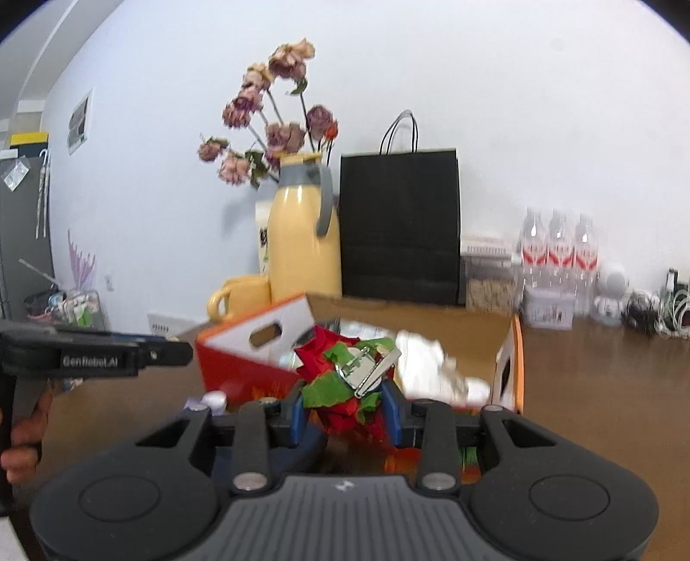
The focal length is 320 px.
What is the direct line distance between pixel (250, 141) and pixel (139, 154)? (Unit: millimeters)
629
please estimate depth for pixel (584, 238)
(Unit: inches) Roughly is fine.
21
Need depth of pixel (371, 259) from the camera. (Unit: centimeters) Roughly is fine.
67
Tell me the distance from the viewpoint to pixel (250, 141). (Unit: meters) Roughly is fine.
0.82
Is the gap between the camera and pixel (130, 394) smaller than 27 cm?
No
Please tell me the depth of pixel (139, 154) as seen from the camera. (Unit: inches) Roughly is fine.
40
